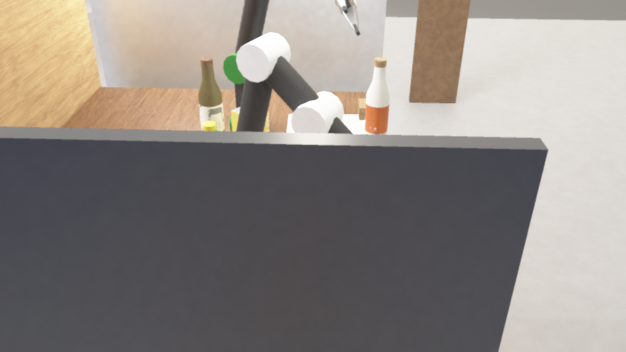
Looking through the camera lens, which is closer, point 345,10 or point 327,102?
point 327,102

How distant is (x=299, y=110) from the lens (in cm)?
98.3

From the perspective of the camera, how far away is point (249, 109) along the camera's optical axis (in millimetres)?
1059

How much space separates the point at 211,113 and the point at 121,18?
25.15 inches

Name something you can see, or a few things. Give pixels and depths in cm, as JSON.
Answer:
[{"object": "bottle", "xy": [377, 100], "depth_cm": 140.2}]

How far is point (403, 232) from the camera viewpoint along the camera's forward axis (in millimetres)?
468

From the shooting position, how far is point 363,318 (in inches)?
20.47

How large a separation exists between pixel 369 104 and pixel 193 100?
610 millimetres

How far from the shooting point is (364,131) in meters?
1.53

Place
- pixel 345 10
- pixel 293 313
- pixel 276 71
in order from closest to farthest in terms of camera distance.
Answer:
pixel 293 313, pixel 276 71, pixel 345 10

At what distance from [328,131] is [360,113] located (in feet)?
2.06

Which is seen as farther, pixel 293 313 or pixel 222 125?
pixel 222 125

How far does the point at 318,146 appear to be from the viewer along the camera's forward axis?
1.412ft

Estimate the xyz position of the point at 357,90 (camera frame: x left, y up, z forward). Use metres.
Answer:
(-0.151, 0.292, 1.911)

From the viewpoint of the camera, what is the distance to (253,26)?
1.38 m

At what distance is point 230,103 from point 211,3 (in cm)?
33.6

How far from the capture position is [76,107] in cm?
167.0

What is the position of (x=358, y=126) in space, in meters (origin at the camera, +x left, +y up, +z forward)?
(-0.125, 0.137, 1.534)
